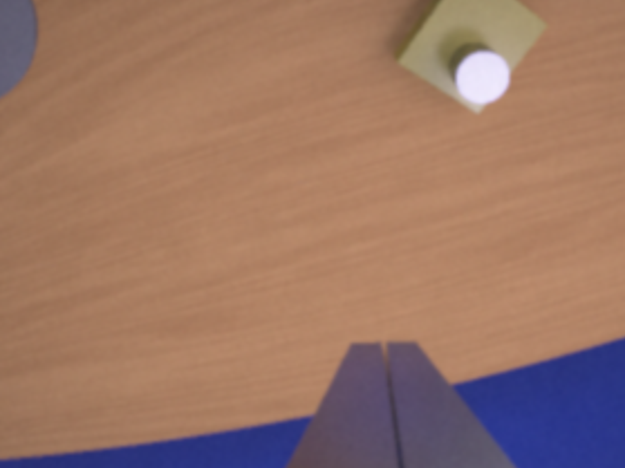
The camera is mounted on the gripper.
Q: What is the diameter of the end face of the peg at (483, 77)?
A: 2.6 cm
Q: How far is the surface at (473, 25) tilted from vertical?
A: 90 degrees
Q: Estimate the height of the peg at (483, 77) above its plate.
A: 1.7 cm
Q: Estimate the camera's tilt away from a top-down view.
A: 36 degrees
